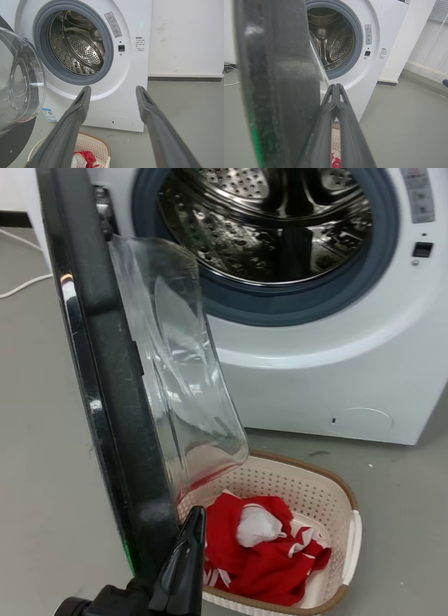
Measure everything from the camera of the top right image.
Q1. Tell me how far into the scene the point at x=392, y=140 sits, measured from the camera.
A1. about 72.9 cm

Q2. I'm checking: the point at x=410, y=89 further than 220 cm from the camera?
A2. no

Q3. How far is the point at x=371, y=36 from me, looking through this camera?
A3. about 48.5 cm

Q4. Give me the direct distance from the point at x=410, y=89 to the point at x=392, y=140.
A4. about 92.1 cm

